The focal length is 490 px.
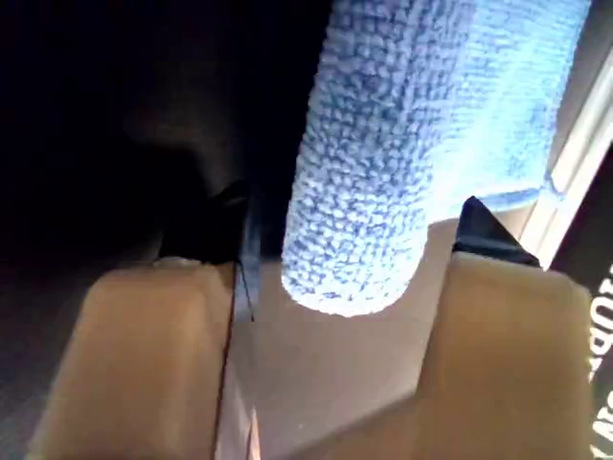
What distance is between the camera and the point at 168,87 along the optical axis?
0.12 meters

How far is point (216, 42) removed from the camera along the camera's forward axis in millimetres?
128

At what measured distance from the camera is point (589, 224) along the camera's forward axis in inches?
15.51

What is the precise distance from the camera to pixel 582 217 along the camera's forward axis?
1.293 feet

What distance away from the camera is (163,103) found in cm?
12.6

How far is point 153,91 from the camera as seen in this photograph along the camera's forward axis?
12.3 centimetres

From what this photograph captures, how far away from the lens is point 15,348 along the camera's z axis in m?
0.13

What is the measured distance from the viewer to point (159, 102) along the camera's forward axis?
125 millimetres

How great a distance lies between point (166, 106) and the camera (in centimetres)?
12.7
